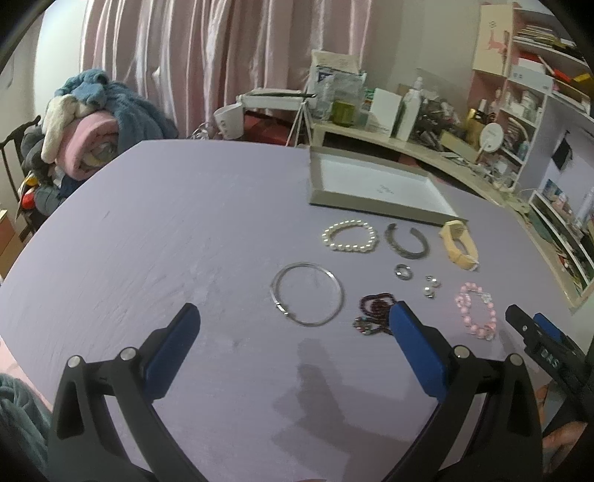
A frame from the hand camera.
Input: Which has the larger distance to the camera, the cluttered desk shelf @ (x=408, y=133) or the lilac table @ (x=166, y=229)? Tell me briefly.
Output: the cluttered desk shelf
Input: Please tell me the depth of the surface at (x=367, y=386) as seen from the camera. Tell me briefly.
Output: Looks like 153 mm.
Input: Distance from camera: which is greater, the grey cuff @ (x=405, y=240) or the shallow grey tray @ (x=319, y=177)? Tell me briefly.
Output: The more distant is the shallow grey tray.
